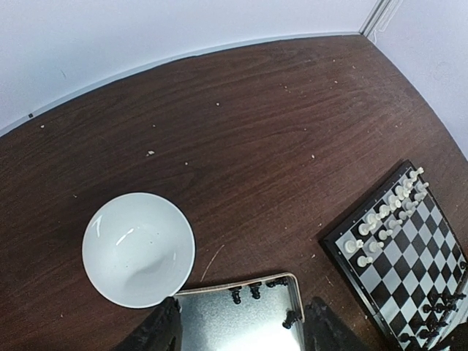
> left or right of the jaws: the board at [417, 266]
right
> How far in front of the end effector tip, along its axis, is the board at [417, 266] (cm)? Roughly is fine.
18cm
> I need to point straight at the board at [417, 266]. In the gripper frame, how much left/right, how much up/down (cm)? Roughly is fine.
29cm to the right, 18cm down
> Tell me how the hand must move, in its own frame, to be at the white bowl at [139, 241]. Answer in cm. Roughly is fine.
13cm to the left, 9cm down, 16cm forward
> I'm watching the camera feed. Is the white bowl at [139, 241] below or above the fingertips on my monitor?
above
